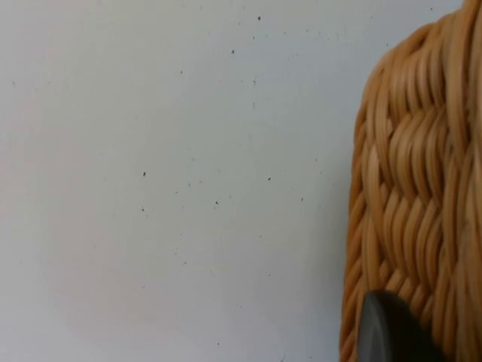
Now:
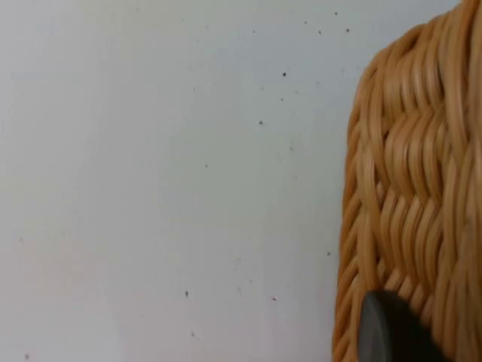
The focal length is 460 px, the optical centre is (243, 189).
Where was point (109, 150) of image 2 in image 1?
[105, 43]
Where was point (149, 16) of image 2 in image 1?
out of view
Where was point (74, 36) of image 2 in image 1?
out of view
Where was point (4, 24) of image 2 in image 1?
out of view
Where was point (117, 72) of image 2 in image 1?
out of view
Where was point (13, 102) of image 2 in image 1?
out of view
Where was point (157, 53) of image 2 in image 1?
out of view
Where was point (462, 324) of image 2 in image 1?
on the gripper
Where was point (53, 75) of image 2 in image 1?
out of view
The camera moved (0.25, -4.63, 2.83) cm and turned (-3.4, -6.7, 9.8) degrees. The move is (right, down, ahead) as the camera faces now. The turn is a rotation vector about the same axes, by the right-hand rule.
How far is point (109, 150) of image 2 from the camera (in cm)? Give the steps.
In image 1: (105, 43)
Lens distortion: small
Corrected for the turn = (105, 43) rotated by (3.4, 6.7, -9.8) degrees = (135, 39)
Parallax in y = 39 - 150 = -111 px
Pixels from centre = 39 - 189 = -150 px
Depth = (focal length * move down - pixels from centre * move ahead) / parallax = (460 * (-4.63) - (-150) * 2.83) / (-111) = (-2129.8 - (-424.5)) / (-111) = -1705.3 / (-111) = 15.4 cm
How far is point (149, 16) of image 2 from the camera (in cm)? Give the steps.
In image 1: out of view, so can't triangulate
Depth: about 16.5 cm
